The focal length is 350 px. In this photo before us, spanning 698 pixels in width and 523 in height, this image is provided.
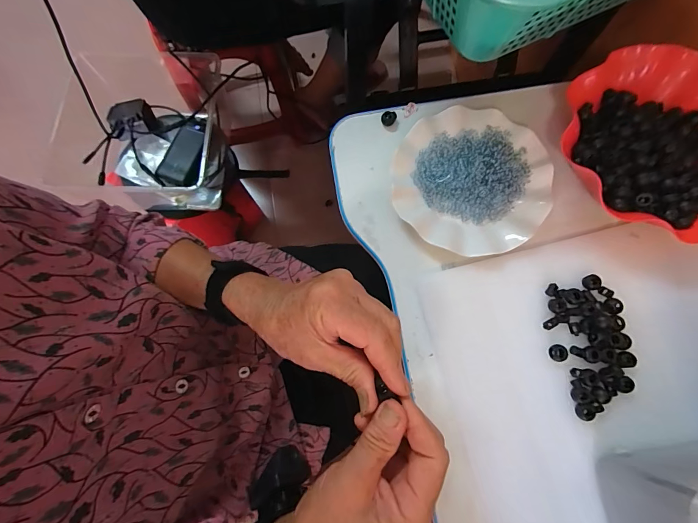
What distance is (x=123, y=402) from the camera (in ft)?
0.903

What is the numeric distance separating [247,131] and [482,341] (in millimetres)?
941

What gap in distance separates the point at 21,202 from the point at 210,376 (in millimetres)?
213

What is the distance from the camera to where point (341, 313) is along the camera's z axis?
0.227 meters

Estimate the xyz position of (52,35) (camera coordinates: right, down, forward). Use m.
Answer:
(-1.412, -1.077, 1.647)

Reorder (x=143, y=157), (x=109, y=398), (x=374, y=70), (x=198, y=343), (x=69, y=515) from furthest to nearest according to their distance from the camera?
1. (x=374, y=70)
2. (x=143, y=157)
3. (x=198, y=343)
4. (x=109, y=398)
5. (x=69, y=515)

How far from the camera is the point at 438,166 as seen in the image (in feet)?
1.381

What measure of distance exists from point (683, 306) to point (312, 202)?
3.088ft

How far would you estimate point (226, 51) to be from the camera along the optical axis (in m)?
0.779

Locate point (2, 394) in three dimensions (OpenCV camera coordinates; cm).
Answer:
(-18.4, 7.1, 18.4)

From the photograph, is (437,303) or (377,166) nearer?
(437,303)

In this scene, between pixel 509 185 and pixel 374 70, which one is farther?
pixel 374 70

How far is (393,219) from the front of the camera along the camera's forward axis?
0.417 metres

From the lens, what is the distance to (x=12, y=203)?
0.245 metres

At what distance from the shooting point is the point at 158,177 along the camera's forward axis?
2.426 ft

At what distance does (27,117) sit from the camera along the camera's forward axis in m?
1.680

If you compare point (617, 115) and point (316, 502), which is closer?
point (316, 502)

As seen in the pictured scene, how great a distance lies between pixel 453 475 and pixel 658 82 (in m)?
0.525

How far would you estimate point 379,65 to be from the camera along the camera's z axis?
122.3 cm

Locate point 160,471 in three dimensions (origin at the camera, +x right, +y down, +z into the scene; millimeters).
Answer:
(-162, 181, 297)

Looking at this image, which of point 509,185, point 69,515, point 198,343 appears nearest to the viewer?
point 69,515

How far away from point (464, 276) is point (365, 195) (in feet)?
0.500

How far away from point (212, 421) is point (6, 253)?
0.721 feet
